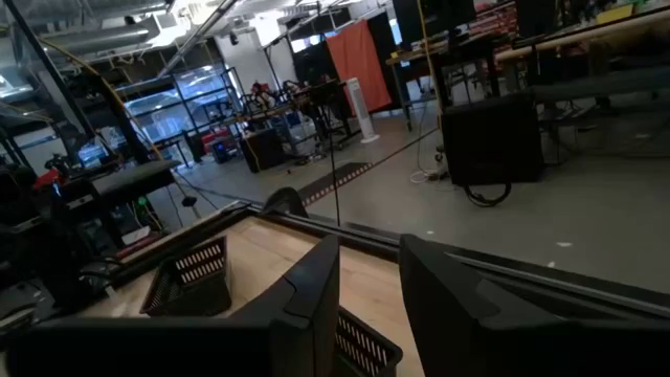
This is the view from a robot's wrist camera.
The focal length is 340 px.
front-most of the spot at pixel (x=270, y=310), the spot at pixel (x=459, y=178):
spot at pixel (x=270, y=310)
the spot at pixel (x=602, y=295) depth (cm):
28
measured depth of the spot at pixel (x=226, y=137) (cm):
481
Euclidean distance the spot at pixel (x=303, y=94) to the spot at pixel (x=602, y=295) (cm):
432
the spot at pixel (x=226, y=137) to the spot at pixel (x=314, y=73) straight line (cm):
153
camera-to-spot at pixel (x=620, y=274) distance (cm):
139
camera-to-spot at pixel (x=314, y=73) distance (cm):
450
